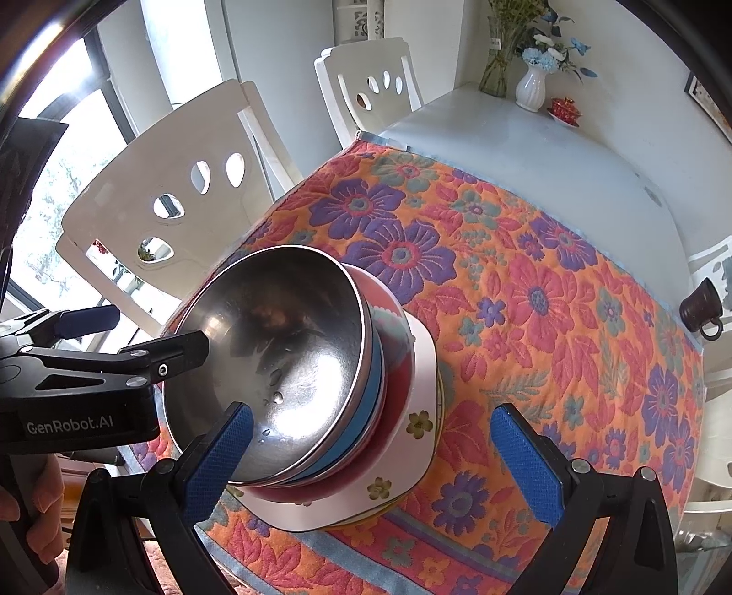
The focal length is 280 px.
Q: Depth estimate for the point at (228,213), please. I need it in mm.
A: 366 mm.
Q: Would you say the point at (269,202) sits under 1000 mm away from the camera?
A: Yes
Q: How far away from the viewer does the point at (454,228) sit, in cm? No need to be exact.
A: The point at (454,228) sits about 31 cm away.
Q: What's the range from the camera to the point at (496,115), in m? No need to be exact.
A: 0.51 m or so.
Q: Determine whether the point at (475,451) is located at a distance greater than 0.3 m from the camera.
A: No
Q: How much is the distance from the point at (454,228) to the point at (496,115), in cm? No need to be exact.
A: The distance is about 51 cm.
